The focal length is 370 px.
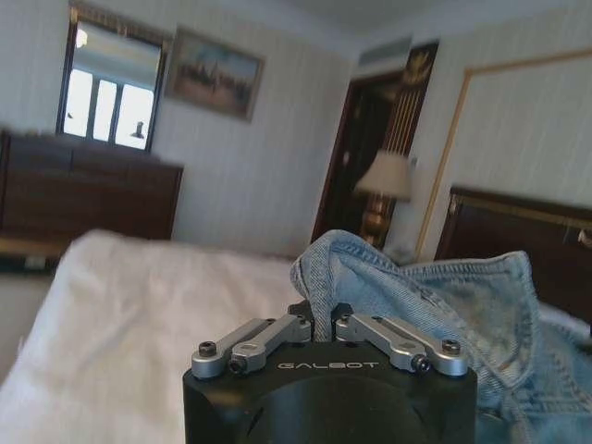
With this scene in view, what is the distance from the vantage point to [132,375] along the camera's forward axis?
0.65m

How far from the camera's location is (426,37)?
295.2cm

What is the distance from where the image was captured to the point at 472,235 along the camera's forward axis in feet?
7.44

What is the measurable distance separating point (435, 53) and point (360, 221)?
5.854 ft

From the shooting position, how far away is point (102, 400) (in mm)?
560

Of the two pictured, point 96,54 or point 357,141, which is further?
point 357,141

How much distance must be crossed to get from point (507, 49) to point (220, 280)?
2.31m

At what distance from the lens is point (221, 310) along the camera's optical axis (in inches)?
39.52

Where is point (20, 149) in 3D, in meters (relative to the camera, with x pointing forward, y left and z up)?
(2.405, 1.850, 0.511)

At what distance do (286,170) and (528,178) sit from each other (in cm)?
229.3

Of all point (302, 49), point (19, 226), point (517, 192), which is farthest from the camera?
point (302, 49)

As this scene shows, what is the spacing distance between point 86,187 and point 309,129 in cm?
217.2

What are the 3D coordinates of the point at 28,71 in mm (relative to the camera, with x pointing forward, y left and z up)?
(2697, 2017, 1152)

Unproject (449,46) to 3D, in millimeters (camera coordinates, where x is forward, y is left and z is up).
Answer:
(2725, -1132, 1349)

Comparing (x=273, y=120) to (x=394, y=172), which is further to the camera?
(x=273, y=120)

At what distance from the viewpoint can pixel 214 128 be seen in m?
3.40

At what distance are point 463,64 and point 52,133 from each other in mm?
3140

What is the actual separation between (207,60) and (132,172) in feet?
4.12

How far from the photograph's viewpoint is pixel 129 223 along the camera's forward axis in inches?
110.25

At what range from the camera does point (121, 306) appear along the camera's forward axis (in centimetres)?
89.6

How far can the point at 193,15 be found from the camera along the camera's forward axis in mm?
3102

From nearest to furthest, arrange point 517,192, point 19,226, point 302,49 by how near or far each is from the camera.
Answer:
1. point 517,192
2. point 19,226
3. point 302,49

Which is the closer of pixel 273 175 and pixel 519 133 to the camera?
pixel 519 133
